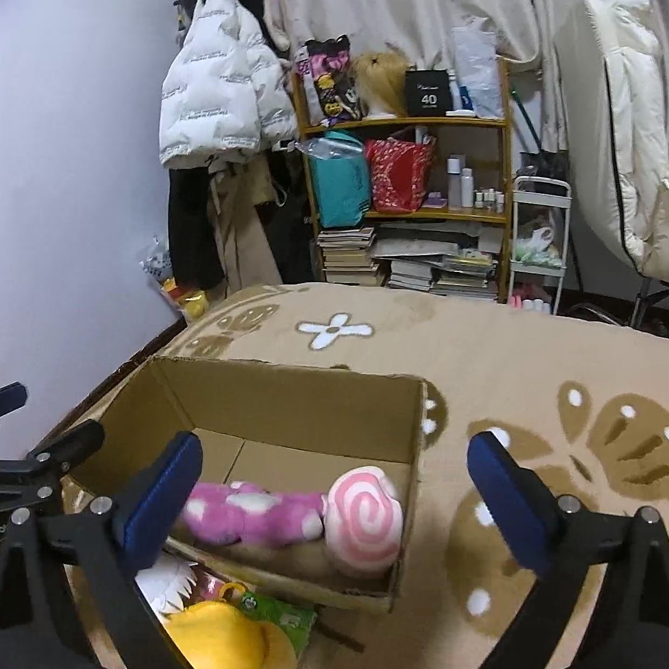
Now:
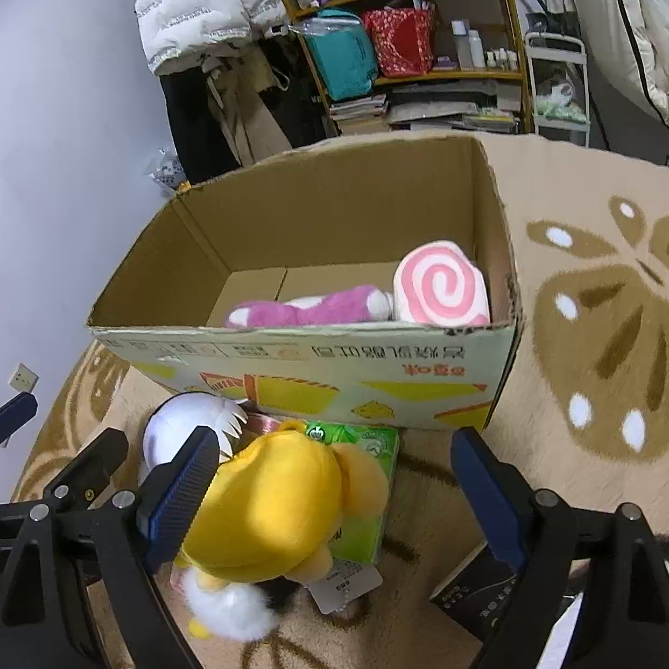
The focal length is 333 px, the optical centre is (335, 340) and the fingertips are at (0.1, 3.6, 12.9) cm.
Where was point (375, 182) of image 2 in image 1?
[329, 400]
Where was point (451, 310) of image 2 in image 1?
[369, 537]
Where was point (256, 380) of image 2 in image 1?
[206, 563]
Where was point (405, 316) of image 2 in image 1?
[333, 532]
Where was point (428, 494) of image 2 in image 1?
[335, 656]
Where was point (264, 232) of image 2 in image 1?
[228, 410]
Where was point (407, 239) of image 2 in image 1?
[352, 444]
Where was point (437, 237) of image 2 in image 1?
[375, 454]
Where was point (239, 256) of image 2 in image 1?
[204, 418]
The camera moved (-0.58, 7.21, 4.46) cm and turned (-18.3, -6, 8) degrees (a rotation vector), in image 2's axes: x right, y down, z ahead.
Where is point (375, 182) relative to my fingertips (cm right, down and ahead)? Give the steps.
In image 1: (329, 400)
Lens distortion: too large to triangulate
Depth by eye ≈ 20.9 cm
Right of the camera ≈ 2.8 cm
Down from the camera ≈ -10.9 cm
Offset = (right, down, depth) - fingertips = (2.8, -10.9, 20.9) - (0.1, 3.6, 12.9) = (2.7, -14.5, 8.0) cm
Between the fingers? no
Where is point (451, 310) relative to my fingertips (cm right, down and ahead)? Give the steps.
In image 1: (369, 537)
Lens distortion: too large to triangulate
Depth by eye ≈ 16.7 cm
Right of the camera ≈ 6.1 cm
Down from the camera ≈ -1.6 cm
Offset = (right, down, depth) - fingertips = (6.1, -1.6, 16.7) - (0.1, 3.6, 12.9) = (6.0, -5.2, 3.8) cm
Between the fingers? no
